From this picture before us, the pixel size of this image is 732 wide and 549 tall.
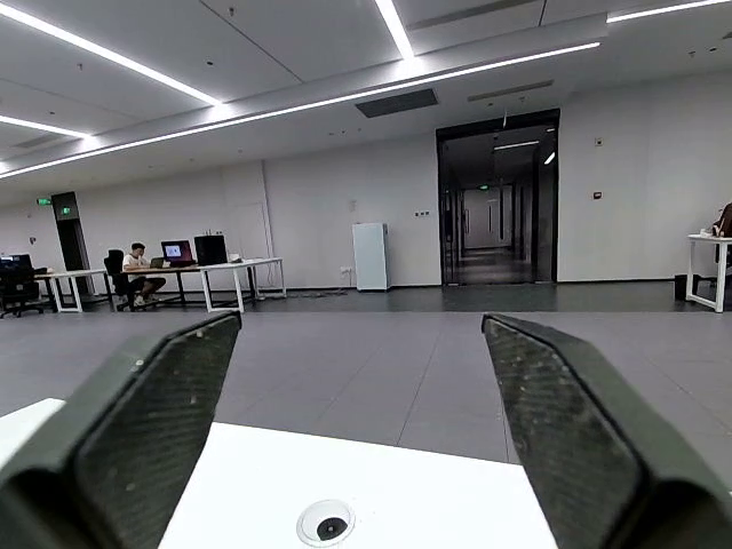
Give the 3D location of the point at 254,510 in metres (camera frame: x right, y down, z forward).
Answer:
(-0.119, 0.234, 0.379)

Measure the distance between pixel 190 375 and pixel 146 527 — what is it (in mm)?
28

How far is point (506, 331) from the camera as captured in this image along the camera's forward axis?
0.09 m

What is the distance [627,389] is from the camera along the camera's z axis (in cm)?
6.0

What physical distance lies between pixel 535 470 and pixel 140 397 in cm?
8.1

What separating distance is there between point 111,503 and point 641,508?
79 mm

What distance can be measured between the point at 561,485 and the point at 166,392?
7.9 centimetres

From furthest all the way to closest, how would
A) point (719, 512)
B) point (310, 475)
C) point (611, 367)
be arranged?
point (310, 475), point (611, 367), point (719, 512)

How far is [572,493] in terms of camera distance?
6.3 centimetres

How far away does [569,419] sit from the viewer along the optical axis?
0.06 m

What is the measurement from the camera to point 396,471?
422 mm

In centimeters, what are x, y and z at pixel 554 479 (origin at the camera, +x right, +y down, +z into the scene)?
(3.8, 3.7, 6.9)

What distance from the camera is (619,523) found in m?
0.05

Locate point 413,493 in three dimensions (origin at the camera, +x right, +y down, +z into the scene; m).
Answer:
(0.055, 0.219, 0.385)

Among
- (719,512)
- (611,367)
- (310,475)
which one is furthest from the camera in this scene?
(310,475)

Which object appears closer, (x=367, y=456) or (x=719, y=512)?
(x=719, y=512)

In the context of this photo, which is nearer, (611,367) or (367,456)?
(611,367)

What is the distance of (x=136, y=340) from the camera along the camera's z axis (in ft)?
0.23

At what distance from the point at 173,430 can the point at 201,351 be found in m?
0.02

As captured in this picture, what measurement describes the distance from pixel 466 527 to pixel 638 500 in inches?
13.83

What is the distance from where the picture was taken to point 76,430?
0.05 meters

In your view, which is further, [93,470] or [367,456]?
[367,456]

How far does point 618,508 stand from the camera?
0.171ft
